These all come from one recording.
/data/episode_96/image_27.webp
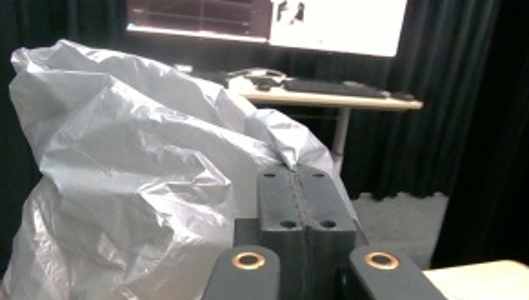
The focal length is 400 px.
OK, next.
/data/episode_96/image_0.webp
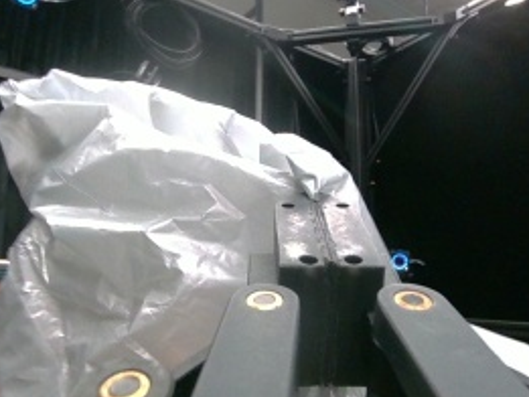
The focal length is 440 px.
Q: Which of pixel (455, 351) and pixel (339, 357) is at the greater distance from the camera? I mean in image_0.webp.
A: pixel (339, 357)
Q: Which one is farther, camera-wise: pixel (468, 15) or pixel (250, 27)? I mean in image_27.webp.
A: pixel (468, 15)
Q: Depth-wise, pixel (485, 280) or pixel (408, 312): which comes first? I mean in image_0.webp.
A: pixel (408, 312)
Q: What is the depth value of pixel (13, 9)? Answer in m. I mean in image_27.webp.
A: 1.12
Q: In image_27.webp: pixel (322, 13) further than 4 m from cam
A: No
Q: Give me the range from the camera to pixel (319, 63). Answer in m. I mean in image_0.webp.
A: 1.74
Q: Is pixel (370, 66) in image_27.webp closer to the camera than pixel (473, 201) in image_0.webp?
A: No
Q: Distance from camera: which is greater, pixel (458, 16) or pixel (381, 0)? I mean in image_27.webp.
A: pixel (458, 16)
